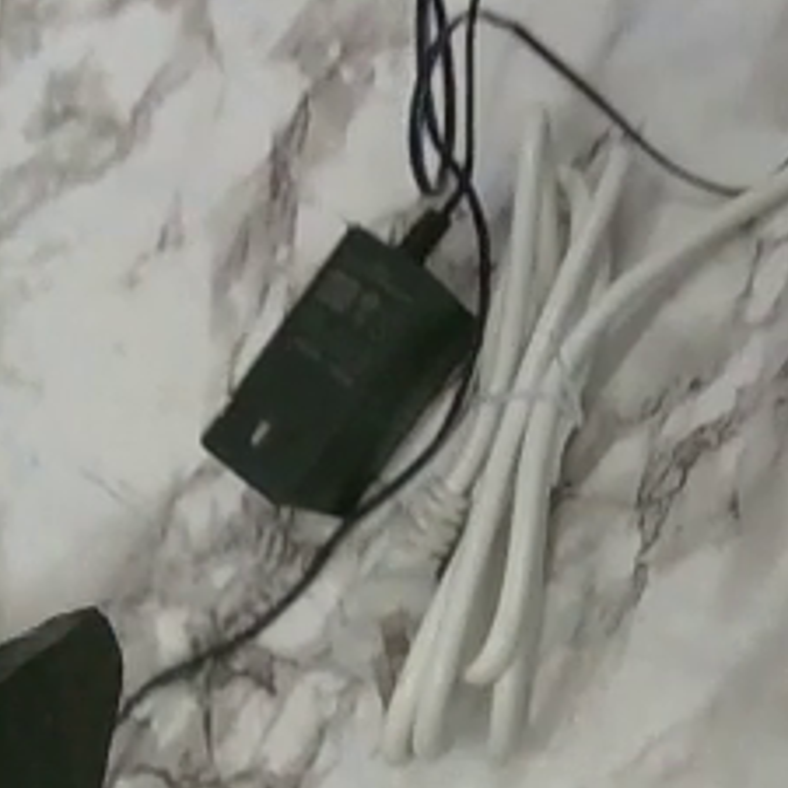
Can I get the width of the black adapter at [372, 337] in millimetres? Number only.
48
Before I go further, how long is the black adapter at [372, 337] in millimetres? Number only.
73
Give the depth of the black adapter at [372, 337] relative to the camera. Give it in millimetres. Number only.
362
